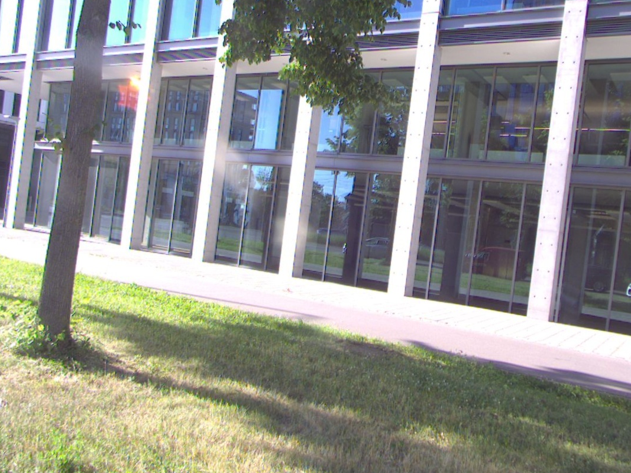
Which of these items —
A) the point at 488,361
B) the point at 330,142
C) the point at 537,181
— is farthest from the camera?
the point at 330,142

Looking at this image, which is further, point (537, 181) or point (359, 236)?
point (359, 236)

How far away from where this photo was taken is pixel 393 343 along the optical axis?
8.65m

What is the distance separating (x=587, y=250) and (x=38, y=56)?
23.5m

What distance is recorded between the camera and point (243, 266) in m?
21.3

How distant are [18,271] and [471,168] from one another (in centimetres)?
1147

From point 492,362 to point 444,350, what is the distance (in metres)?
0.76

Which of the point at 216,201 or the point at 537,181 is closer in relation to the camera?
the point at 537,181

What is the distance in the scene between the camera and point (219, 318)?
30.8 ft

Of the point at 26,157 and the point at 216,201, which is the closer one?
the point at 216,201

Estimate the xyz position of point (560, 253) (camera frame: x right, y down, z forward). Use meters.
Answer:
(6.44, 0.44, 14.85)

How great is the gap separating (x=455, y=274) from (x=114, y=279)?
10.1 metres

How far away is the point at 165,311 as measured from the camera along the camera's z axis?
893 cm

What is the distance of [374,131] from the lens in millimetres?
18383

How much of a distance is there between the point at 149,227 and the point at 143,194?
5345mm

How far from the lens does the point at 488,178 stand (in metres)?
15.9

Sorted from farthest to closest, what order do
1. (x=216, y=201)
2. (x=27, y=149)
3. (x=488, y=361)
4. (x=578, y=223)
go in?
(x=27, y=149) → (x=216, y=201) → (x=578, y=223) → (x=488, y=361)

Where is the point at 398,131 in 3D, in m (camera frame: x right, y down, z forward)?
(4.90, -5.95, 34.07)

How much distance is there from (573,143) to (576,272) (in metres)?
4.41

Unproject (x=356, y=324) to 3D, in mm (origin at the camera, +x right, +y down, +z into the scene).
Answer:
(744, 1511, 10420)

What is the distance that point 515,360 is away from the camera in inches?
330

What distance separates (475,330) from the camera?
428 inches

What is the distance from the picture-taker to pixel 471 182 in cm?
1822
